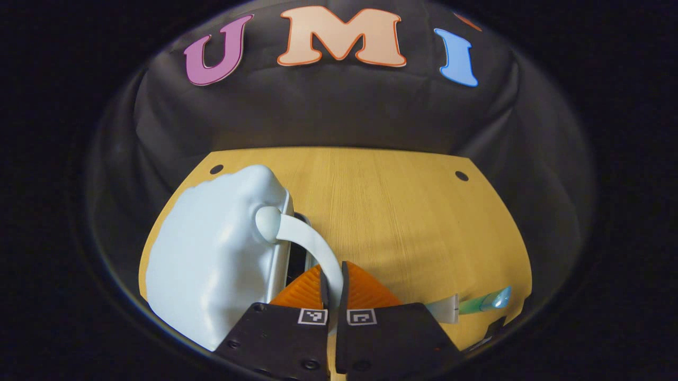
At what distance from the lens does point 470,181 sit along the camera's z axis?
0.44 m

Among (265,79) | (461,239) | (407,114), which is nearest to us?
(461,239)

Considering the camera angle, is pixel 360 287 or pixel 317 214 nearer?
pixel 360 287

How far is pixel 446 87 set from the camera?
0.34 m

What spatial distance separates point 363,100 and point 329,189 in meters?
0.31

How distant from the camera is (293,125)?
1.572ft

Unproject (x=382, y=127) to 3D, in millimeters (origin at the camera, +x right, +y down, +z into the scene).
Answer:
(140, -238, 485)

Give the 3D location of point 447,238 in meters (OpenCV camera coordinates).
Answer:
(0.240, 0.110, 0.305)

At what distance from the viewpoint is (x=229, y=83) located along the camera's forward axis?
12.77 inches

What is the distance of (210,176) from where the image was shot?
452 mm

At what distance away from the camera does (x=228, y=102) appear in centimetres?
38.1

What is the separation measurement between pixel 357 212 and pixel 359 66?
1.413ft

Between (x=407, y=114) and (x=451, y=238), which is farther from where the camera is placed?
(x=407, y=114)

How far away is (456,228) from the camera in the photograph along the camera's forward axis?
1.051ft

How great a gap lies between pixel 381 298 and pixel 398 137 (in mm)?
545

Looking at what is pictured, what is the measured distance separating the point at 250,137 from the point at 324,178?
0.33 metres

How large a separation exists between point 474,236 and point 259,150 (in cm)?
72.4

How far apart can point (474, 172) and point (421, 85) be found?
399 mm

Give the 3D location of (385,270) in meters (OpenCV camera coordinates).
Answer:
(0.084, 0.154, 0.266)

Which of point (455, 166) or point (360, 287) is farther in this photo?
point (455, 166)

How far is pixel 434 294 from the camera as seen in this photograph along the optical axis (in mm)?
220

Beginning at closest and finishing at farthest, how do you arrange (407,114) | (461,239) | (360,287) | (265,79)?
1. (360,287)
2. (461,239)
3. (265,79)
4. (407,114)

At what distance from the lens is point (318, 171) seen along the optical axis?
0.46 metres
